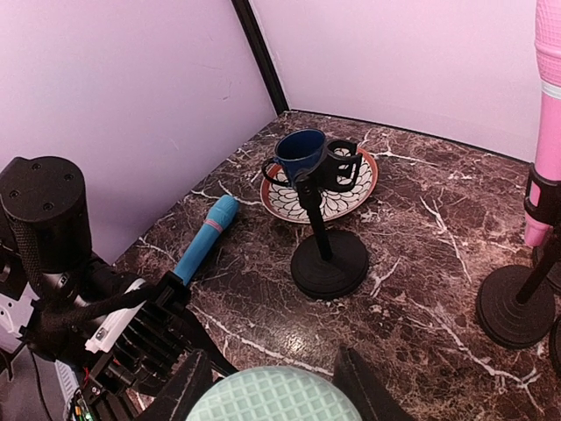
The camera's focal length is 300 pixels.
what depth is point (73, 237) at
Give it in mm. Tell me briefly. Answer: I'd say 159mm.
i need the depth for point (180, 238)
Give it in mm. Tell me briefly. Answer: Somewhere near 572mm.
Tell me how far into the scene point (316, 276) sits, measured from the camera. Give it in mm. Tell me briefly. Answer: I'd estimate 394mm.
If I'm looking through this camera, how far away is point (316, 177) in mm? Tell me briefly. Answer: It's about 306mm away.
